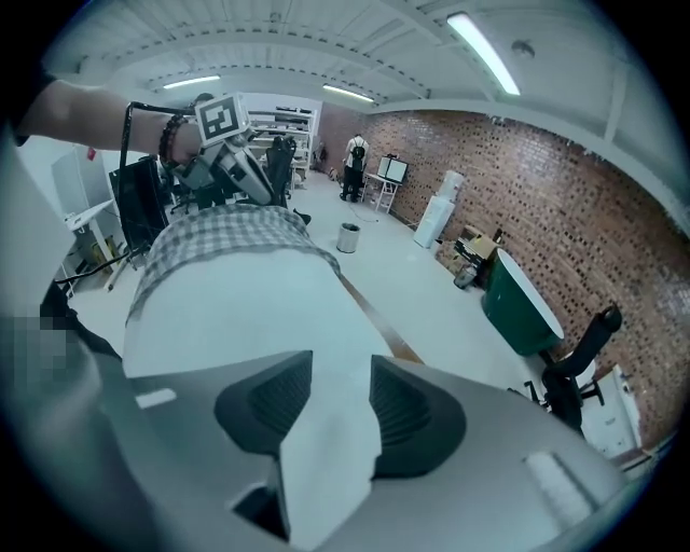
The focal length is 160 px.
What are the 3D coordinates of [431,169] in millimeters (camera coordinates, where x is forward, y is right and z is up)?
(2777, 1886, 2038)

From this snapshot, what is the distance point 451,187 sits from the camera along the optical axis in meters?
2.19

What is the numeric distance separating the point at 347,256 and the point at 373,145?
415.4cm

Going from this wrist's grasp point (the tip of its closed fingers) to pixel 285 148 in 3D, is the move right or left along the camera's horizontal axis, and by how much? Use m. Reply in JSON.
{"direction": "left", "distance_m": 0.520}

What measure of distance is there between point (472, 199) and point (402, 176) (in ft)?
5.32

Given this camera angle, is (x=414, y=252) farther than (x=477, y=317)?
Yes

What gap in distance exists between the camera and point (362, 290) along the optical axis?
162.4 centimetres

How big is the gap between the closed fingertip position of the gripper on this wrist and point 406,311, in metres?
1.60

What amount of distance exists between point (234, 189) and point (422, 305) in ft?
5.98

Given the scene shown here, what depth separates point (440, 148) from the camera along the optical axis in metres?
2.49

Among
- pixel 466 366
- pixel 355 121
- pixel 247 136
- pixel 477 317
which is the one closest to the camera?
pixel 247 136

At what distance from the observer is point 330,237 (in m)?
2.35

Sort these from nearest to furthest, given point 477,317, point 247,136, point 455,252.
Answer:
point 247,136
point 477,317
point 455,252

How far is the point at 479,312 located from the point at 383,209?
3.12 metres

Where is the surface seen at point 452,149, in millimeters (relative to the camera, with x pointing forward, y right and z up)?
(2294, 2119, 2259)

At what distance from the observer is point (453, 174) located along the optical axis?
6.887ft

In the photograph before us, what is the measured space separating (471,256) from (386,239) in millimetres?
1353

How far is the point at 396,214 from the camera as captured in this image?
3.78m

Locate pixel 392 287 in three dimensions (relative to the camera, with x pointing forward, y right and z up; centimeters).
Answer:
(175.6, 59.4, -19.5)

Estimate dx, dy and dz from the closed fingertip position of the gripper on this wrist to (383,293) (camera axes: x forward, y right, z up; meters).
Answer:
(1.539, 0.460, -0.196)

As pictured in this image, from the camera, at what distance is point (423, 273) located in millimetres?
2119

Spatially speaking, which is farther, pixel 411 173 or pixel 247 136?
pixel 411 173

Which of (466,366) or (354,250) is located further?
(354,250)

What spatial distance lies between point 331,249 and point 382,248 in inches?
31.90

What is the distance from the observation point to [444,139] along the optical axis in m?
2.36

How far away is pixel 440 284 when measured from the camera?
2.01 meters

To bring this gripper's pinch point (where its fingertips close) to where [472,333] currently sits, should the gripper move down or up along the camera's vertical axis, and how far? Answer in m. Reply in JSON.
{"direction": "down", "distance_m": 0.642}
